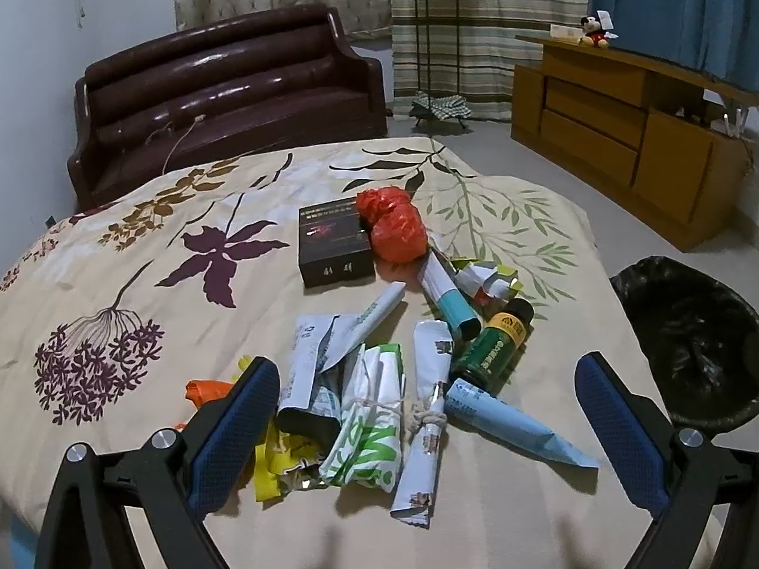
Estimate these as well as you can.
<question>Compared to the dark cigarette pack, does the green bottle lie to the left or the right in this wrist-camera image?</question>
<answer>Right</answer>
<question>Direction in the image for moving the green bottle to the dark cigarette pack? Answer up or down.</question>
<answer>Up</answer>
<question>Is the dark cigarette pack under 0.1m wide? Reply YES or NO.</question>
<answer>YES</answer>
<question>i need to know: does the green bottle go farther from the camera or closer to the camera when it's moved to the dark cigarette pack?</question>
<answer>Farther</answer>
